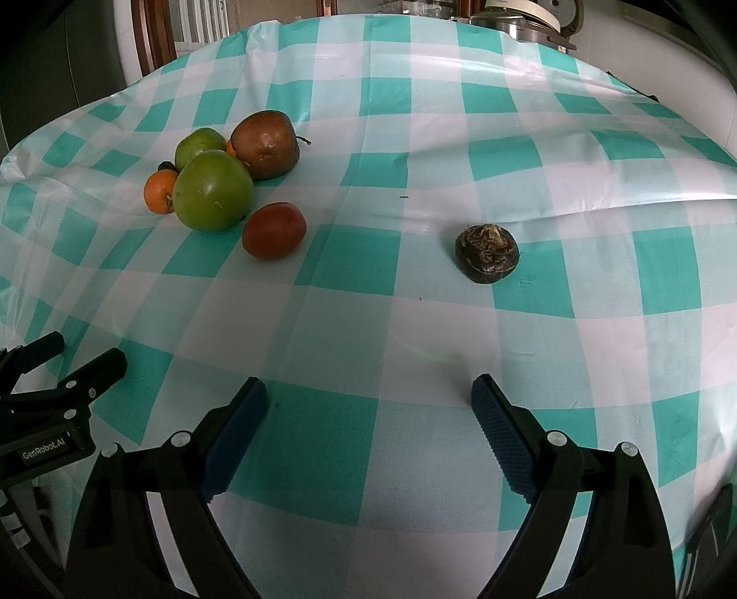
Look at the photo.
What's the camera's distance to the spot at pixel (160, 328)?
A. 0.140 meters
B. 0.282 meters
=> A
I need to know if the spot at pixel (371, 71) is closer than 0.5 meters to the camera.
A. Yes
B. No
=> A
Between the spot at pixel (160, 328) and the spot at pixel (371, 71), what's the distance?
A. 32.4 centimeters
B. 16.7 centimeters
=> A
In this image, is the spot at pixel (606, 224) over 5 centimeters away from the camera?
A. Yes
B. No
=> A
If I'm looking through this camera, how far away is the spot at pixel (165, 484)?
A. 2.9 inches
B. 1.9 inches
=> B
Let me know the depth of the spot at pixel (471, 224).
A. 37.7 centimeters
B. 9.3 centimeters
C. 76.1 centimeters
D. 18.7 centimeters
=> D
